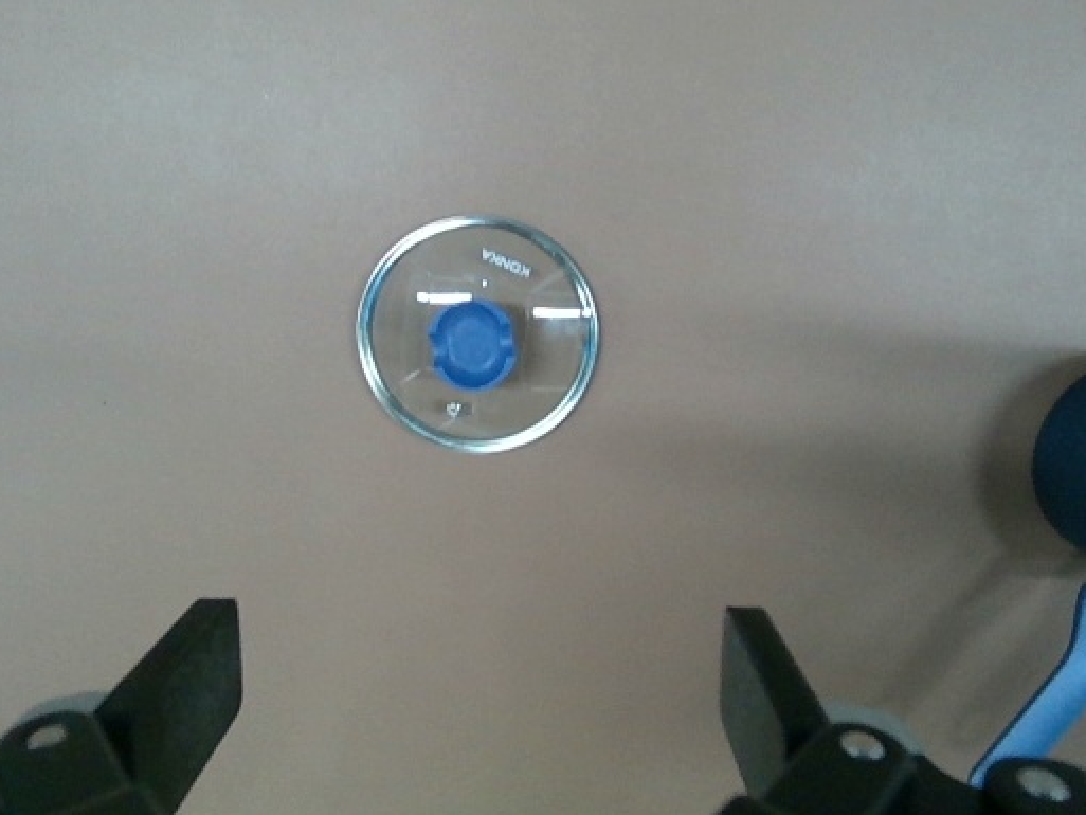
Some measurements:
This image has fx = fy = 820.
the blue knob located at (473, 333)_width - 2.1in
the blue knob located at (473, 333) distance from lens - 21.3in
